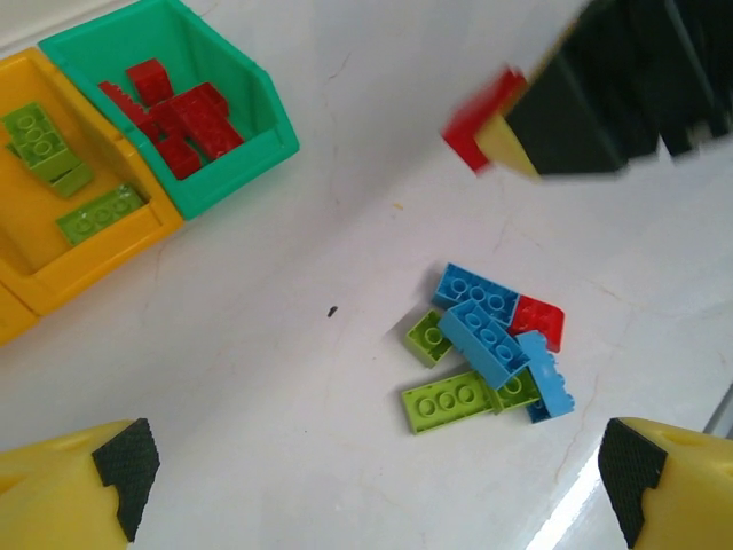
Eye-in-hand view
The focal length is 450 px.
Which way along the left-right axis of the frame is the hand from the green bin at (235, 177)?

Right

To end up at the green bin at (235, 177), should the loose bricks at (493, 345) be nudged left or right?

Left

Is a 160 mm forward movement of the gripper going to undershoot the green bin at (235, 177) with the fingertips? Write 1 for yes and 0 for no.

1

